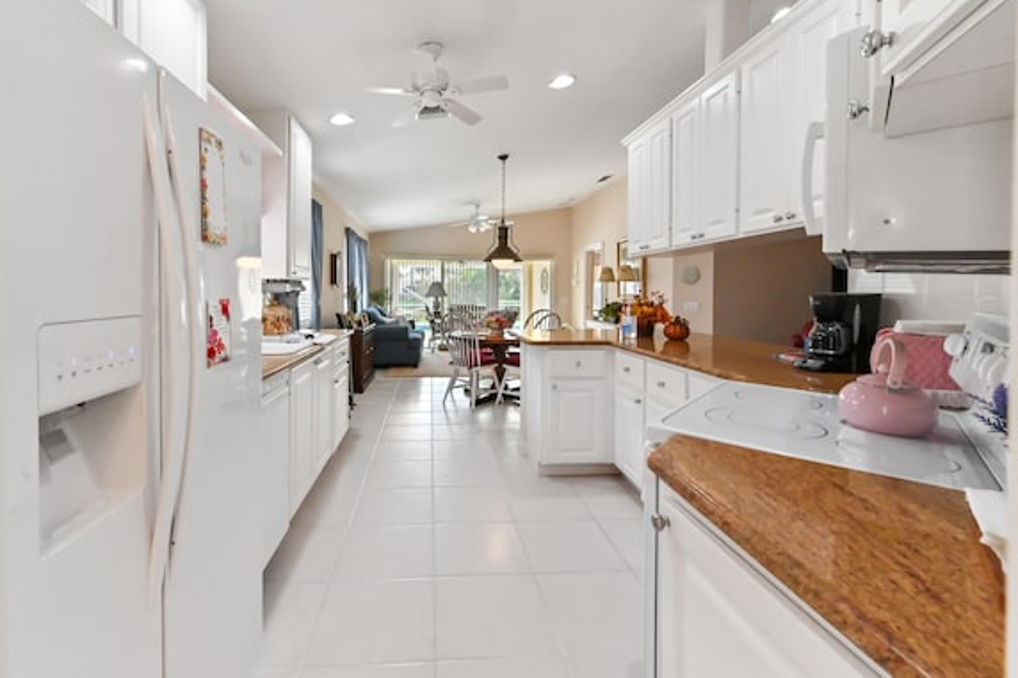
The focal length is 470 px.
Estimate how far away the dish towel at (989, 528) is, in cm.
61.9
